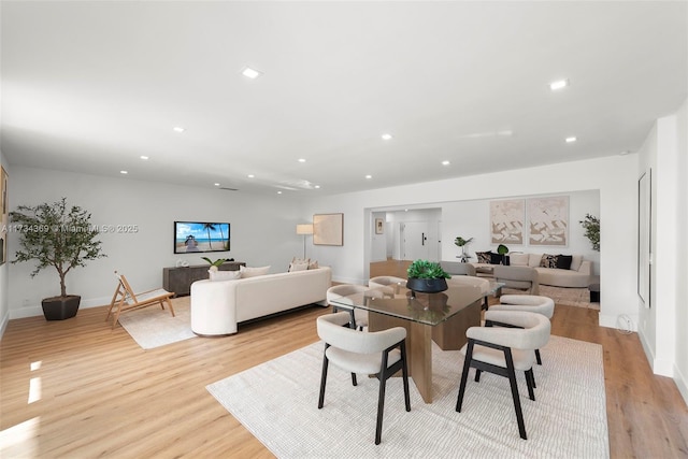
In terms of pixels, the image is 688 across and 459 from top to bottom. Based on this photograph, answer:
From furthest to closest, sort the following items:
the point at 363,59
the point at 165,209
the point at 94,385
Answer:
1. the point at 165,209
2. the point at 94,385
3. the point at 363,59

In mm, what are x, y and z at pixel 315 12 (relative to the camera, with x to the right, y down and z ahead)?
(-141, -1077, 1429)

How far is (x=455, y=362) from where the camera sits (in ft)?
10.0

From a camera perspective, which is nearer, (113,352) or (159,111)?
(159,111)

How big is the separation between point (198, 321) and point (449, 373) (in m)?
3.20

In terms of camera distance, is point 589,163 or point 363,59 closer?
point 363,59

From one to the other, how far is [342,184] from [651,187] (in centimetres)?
480

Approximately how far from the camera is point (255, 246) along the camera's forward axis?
8094 millimetres

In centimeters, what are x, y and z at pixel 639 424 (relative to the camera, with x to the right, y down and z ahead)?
(214, 141, 209)

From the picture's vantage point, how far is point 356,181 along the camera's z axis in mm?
6105

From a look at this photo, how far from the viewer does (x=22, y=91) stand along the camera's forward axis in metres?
2.21

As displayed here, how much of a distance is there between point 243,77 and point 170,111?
103cm

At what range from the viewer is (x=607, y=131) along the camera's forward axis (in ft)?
10.3

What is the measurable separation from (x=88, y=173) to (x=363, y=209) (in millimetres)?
5692

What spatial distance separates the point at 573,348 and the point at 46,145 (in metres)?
6.91

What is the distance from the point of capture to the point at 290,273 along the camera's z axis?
477 centimetres

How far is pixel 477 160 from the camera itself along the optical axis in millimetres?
4348

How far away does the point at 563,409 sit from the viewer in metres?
2.26

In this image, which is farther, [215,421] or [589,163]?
[589,163]

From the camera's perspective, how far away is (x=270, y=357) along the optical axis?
128 inches

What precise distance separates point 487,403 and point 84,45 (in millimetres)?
3715

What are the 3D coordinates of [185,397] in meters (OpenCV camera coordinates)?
(-1.36, 1.43, 2.46)

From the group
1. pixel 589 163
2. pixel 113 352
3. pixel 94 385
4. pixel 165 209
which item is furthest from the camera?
pixel 165 209
